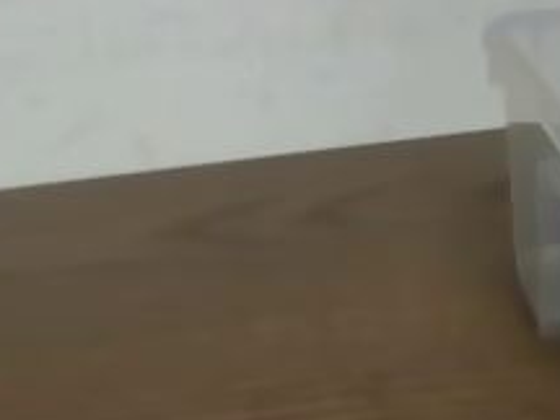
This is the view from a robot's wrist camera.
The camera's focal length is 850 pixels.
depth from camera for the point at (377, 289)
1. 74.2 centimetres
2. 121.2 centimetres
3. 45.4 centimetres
3
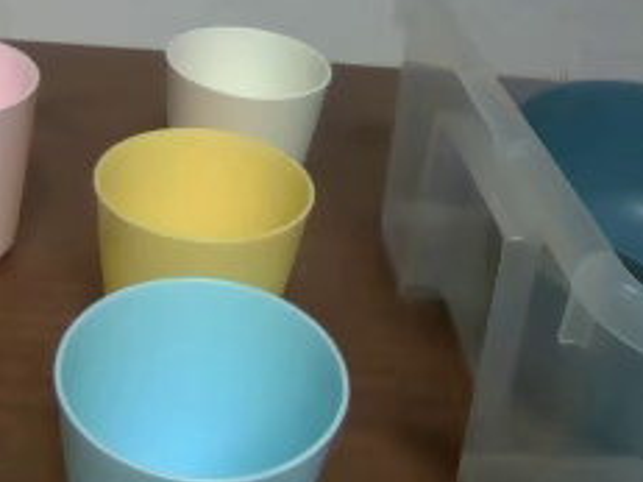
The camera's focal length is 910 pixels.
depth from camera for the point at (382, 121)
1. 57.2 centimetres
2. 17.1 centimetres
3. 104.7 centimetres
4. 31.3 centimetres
1
